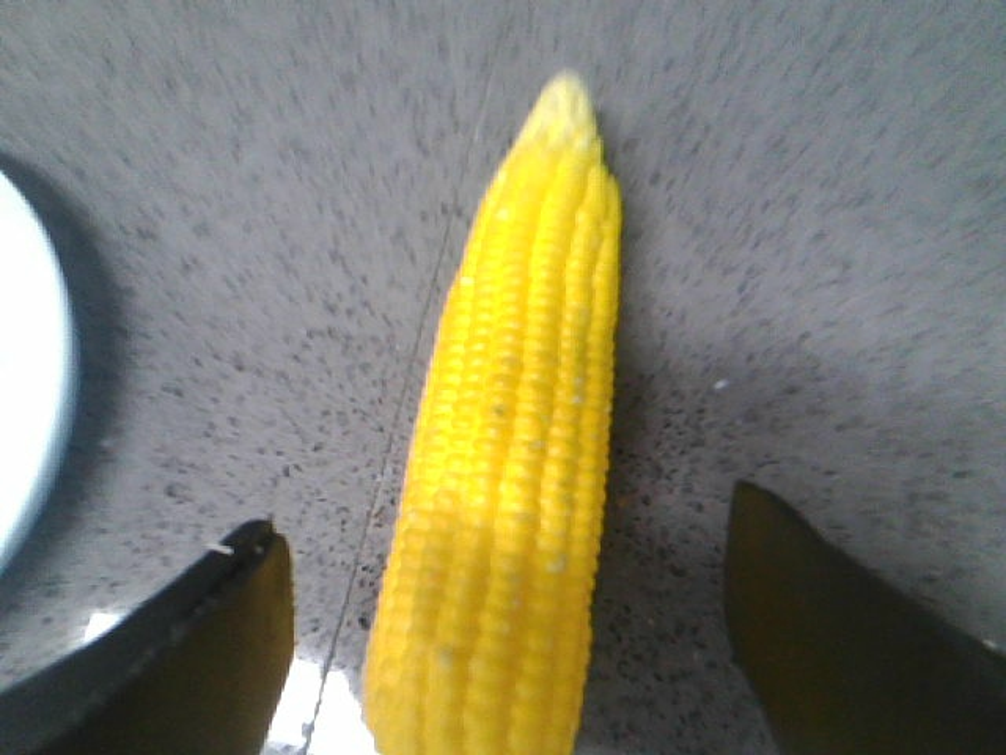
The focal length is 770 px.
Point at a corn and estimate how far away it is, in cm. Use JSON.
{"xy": [480, 637], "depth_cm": 15.9}
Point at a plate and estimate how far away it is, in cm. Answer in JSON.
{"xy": [36, 323], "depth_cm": 22.2}
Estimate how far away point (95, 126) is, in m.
0.257
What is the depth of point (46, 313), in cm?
21.9
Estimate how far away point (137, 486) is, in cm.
22.1
